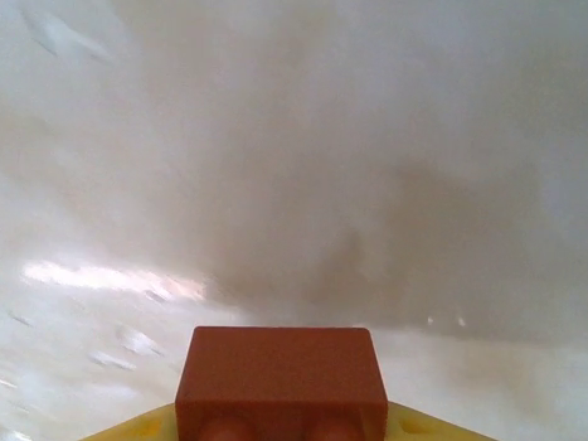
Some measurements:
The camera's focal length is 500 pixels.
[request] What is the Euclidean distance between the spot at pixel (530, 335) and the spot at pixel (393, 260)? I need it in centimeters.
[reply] 3.5
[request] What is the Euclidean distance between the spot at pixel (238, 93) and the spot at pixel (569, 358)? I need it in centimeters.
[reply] 9.2
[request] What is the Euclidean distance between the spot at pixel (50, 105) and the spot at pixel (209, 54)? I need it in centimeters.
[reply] 3.6
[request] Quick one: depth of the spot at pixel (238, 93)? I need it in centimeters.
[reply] 10.0
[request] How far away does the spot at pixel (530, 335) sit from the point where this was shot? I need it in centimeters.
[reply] 11.1
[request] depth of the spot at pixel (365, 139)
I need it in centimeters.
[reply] 10.1
